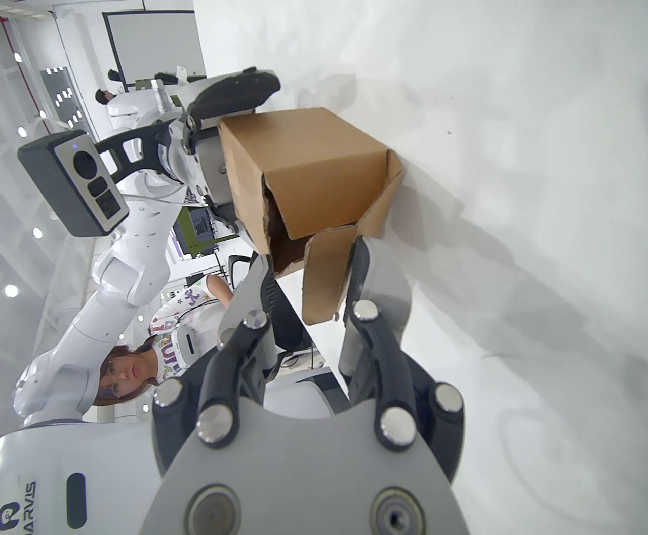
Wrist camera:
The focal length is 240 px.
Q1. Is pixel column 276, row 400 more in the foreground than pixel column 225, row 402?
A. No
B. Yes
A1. A. No

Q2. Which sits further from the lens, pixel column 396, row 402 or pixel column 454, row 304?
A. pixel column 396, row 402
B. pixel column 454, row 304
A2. B. pixel column 454, row 304

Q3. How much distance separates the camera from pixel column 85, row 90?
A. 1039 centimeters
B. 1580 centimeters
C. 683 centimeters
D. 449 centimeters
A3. D. 449 centimeters

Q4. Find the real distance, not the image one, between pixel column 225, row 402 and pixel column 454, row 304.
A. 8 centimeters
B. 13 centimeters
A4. B. 13 centimeters

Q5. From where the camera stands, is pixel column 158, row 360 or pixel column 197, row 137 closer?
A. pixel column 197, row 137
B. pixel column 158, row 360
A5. A. pixel column 197, row 137

